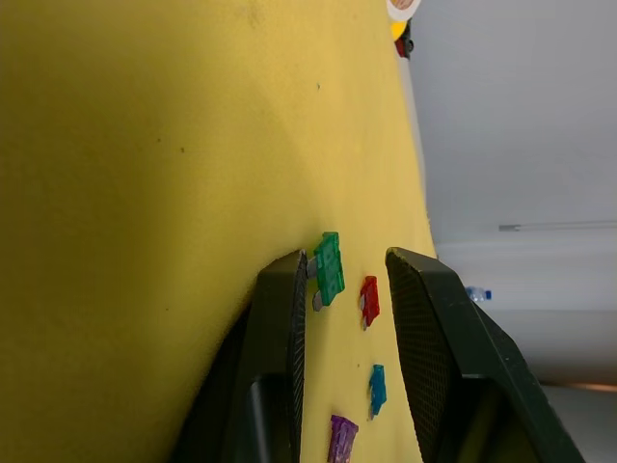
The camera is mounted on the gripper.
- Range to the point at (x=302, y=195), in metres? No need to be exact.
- I'd estimate 0.11 m.
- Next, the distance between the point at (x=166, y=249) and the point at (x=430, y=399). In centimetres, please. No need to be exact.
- They're about 5 cm apart.
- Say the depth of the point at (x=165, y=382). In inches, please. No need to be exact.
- It's 2 in away.
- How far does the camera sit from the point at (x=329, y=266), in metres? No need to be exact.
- About 0.11 m from the camera.
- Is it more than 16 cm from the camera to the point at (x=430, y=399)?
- No
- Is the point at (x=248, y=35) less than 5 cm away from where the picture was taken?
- No
